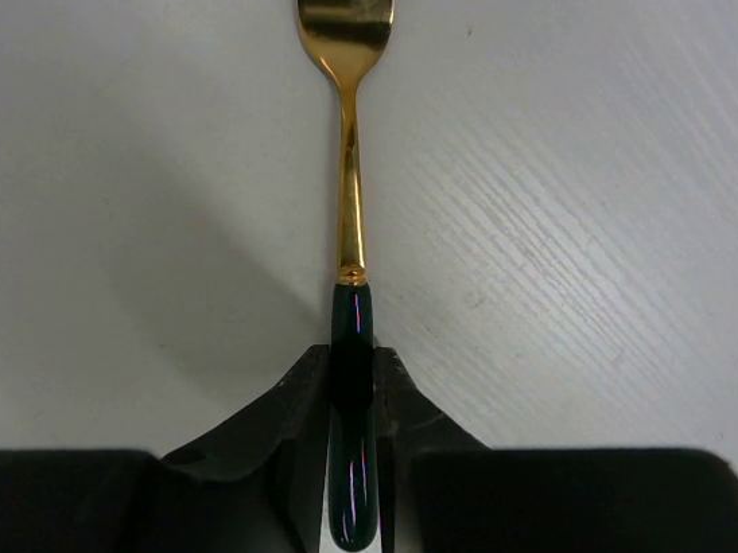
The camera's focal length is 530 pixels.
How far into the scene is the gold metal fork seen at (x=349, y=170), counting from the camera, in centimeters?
13.9 cm.

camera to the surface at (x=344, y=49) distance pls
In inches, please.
5.2 in.

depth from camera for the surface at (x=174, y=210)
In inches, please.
5.5 in.

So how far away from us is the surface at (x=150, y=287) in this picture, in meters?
0.143 m.

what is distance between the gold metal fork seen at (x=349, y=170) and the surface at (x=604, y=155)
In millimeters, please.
74 mm.

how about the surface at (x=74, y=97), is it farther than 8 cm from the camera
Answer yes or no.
Yes.

